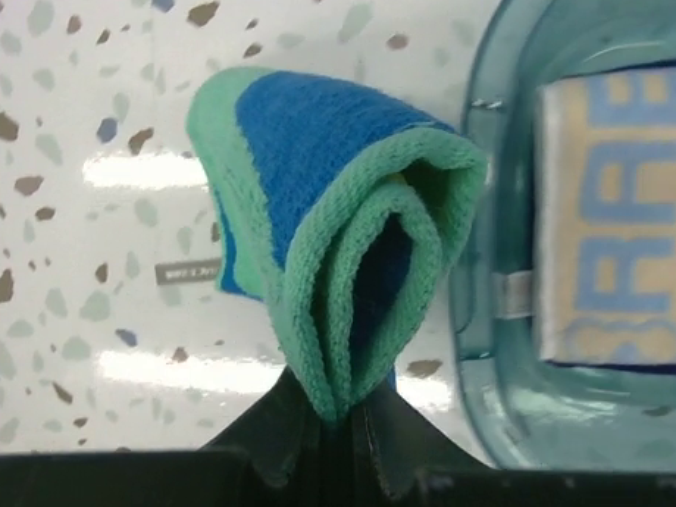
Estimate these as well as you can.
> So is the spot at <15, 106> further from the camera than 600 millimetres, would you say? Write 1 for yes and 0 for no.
0
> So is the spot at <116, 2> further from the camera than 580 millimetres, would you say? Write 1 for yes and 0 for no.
0
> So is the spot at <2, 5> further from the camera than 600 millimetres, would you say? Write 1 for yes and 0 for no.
0
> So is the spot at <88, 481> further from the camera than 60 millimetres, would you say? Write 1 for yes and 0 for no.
0
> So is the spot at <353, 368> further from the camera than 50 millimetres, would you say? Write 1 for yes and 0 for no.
1
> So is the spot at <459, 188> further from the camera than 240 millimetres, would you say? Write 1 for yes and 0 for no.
0
